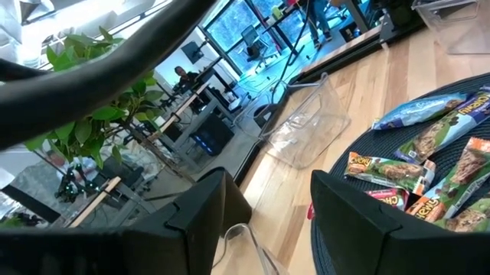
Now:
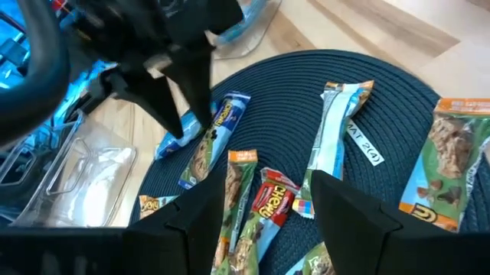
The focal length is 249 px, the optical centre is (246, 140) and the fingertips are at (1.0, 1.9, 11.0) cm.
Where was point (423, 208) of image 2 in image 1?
out of view
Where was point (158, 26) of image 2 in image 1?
out of view
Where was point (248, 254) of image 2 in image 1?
[476, 223]
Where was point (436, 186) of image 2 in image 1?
out of view
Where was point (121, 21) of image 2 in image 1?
out of view
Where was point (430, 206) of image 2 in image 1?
out of view
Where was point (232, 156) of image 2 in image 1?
[474, 143]
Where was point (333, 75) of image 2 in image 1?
out of view
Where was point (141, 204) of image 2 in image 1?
[350, 158]
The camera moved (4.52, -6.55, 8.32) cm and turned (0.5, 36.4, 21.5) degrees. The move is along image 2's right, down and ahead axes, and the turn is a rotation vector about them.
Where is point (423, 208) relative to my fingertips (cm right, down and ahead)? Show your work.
Match in image 1: out of view, so can't triangulate
Depth ≈ 13.8 cm
Right of the camera ≈ 10.0 cm
Down from the camera ≈ 3.8 cm
From the fingertips = (right, down, depth) - fingertips = (10.0, 3.8, 13.8) - (1.0, 1.9, 11.0) = (9.0, 1.9, 2.8) cm
If I closed now, would that point be between the fingertips? no
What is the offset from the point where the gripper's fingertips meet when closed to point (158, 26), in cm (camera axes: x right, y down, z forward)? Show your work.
Match in image 1: out of view, so can't triangulate
Depth ≈ 20.3 cm
Right of the camera = (x - centre x) * depth / focal length = (158 - 246) * 20.3 / 249 = -7.2 cm
Down from the camera = (y - centre y) * depth / focal length = (26 - 140) * 20.3 / 249 = -9.3 cm
From the fingertips = (right, down, depth) - fingertips = (-7.2, -9.3, 20.3) - (1.0, 1.9, 11.0) = (-8.2, -11.2, 9.3) cm
If I closed now, would that point be between the fingertips? no
